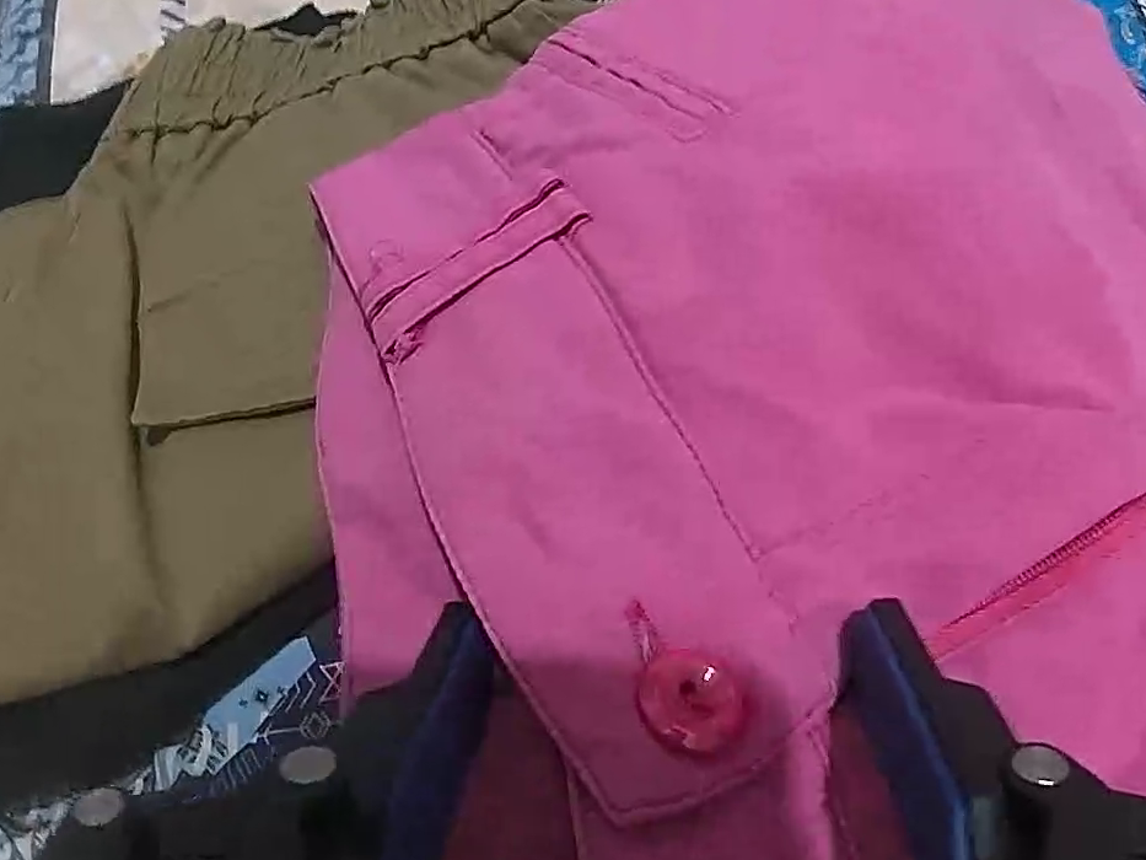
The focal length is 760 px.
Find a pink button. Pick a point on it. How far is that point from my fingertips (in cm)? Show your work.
Where the fingertips would meet: pixel (673, 625), depth ≈ 13.1 cm
Pink button: pixel (687, 698), depth ≈ 9.7 cm
Ahead = object depth - fingertip depth = 9.7 - 13.1 = -3.4 cm
Right of the fingertips ≈ 0.2 cm
Down from the fingertips ≈ 0.2 cm
Distance = √(ahead² + right² + down²) = √((-3.4)² + 0.2² + 0.2²) = 3.4 cm
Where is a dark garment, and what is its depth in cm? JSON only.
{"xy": [80, 737], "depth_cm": 13.6}
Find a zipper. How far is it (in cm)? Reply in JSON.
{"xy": [1036, 581], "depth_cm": 11.3}
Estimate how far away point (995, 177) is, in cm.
15.0
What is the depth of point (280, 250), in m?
0.175
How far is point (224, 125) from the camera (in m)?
0.199
